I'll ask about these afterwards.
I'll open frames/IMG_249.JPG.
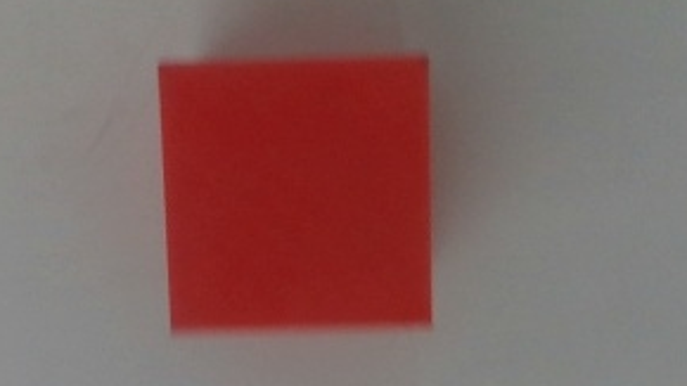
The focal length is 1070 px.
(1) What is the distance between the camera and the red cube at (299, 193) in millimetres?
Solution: 188 millimetres
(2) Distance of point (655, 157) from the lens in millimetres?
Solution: 244 millimetres
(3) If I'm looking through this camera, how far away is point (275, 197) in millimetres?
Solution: 188 millimetres
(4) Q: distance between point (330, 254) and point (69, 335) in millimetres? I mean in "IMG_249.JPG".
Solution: 85 millimetres
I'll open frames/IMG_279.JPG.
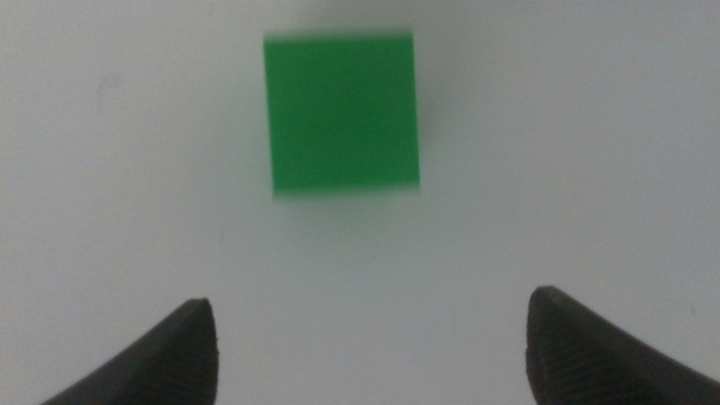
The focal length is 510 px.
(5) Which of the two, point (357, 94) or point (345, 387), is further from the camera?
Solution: point (345, 387)
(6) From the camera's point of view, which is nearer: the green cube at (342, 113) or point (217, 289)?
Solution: the green cube at (342, 113)
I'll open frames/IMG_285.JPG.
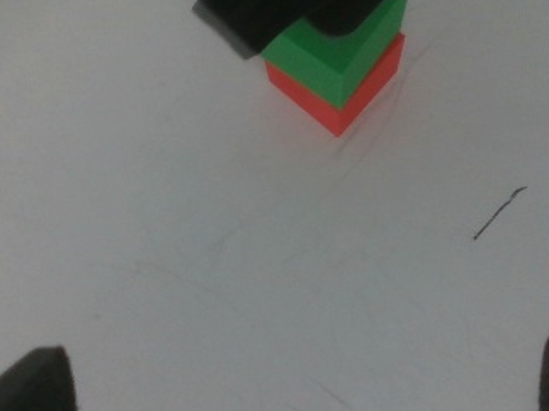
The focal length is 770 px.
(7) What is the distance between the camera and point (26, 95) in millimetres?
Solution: 443 millimetres
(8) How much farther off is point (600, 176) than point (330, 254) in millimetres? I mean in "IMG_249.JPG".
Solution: 56 millimetres
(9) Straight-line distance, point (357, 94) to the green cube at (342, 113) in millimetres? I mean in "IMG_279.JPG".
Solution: 8 millimetres
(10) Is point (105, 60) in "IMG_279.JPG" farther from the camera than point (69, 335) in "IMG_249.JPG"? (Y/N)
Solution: N
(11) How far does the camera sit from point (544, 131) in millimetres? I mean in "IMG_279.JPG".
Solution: 229 millimetres
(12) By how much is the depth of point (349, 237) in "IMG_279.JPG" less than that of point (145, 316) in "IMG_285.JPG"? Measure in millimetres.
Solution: 186 millimetres
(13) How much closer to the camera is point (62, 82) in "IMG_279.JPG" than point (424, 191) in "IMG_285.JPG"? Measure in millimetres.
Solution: 195 millimetres
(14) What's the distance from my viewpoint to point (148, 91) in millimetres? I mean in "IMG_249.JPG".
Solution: 243 millimetres
